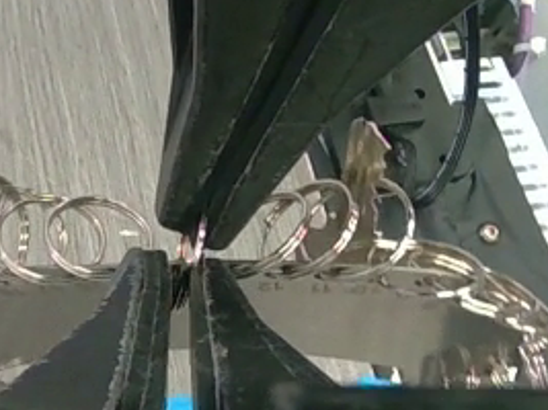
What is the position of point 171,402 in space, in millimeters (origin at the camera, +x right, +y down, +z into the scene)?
(-44, 83, 340)

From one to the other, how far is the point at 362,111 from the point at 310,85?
0.306 meters

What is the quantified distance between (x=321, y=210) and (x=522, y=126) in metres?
0.304

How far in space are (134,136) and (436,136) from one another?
154mm

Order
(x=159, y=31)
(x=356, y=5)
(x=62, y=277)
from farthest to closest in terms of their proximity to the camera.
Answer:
(x=159, y=31) > (x=62, y=277) > (x=356, y=5)

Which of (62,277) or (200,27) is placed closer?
(200,27)

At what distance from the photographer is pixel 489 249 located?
40.2cm

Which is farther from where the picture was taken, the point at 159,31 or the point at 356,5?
the point at 159,31

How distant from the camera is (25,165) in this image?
37.5cm

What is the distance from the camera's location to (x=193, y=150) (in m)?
0.127

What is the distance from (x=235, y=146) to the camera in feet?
0.419

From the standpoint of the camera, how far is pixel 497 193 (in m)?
0.417

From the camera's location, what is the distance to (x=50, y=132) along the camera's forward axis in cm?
38.5

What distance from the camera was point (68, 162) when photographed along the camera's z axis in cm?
38.1

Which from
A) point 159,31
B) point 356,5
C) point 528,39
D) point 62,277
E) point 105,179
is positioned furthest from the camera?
point 528,39

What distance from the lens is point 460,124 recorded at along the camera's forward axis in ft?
1.400

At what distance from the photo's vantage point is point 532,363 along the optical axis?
0.596 feet

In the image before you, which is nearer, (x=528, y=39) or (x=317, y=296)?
(x=317, y=296)

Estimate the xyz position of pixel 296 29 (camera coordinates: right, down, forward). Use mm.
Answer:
(3, -23, 107)

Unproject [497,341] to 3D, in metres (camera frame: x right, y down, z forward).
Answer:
(0.048, 0.029, 0.180)

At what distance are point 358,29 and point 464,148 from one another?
1.081 ft

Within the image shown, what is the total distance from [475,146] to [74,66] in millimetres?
210

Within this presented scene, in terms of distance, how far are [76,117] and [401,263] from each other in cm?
26.2
